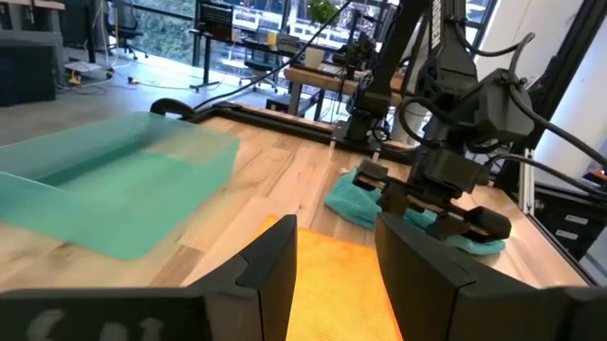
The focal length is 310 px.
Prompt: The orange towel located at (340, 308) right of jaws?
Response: yep

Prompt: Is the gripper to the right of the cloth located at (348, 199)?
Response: nope

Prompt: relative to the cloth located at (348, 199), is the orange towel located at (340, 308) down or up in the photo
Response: down

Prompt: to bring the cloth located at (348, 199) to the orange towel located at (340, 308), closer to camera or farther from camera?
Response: closer

